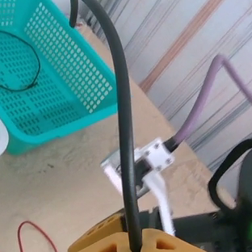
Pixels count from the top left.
[INFO] camera depth of pixel (132, 94): 31.8 inches.
[INFO] camera depth of pixel (101, 241): 3.3 inches.
[INFO] camera depth of pixel (62, 241): 19.1 inches.
[INFO] camera depth of pixel (31, 242): 18.2 inches.
[INFO] camera depth of pixel (193, 73): 32.0 inches.
[INFO] camera depth of pixel (135, 70): 36.3 inches.
[INFO] lens-to-pixel (44, 188) distance: 20.7 inches.
